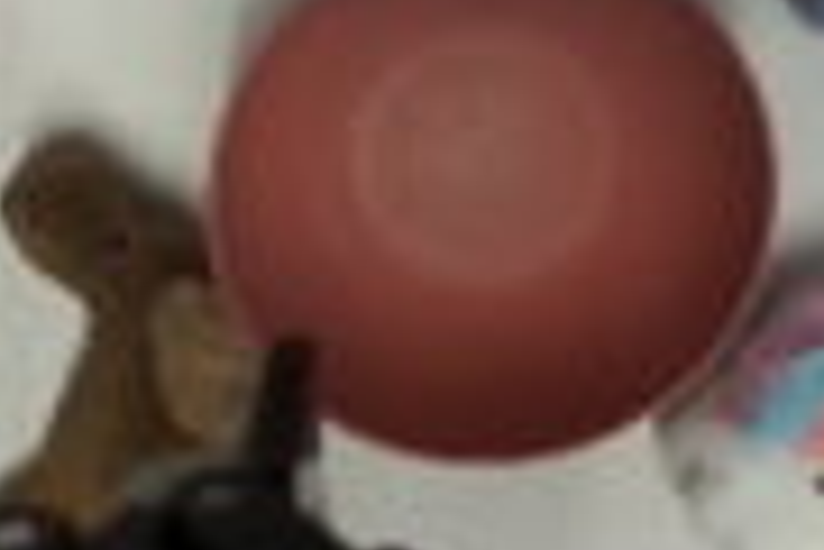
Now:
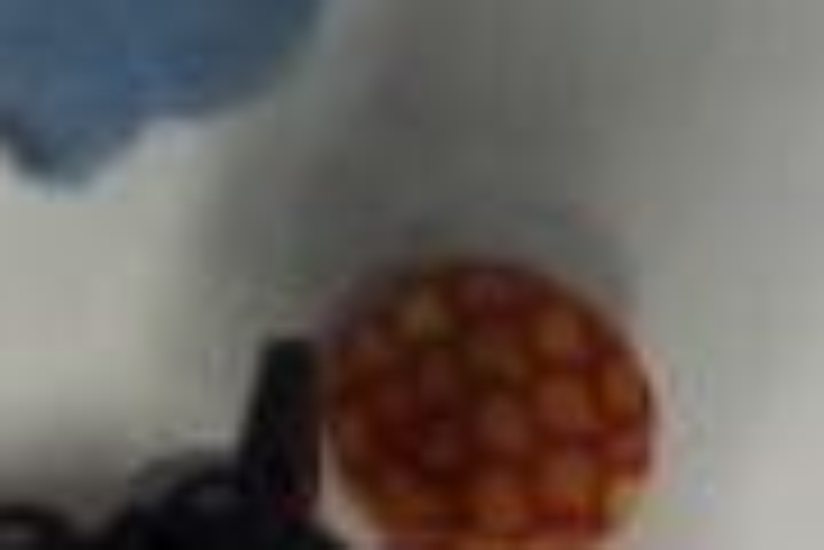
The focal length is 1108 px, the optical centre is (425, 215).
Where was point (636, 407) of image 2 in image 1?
out of view
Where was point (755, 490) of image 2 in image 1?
out of view
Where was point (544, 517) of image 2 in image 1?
out of view
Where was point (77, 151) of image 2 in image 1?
out of view
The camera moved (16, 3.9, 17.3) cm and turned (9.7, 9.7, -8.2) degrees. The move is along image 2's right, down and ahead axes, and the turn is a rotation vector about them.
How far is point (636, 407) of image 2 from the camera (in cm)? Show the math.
Same point in image 1: out of view, so can't triangulate
Depth by eye: about 20.4 cm
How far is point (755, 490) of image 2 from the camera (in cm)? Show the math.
Same point in image 1: out of view, so can't triangulate
Depth by eye: about 27.3 cm
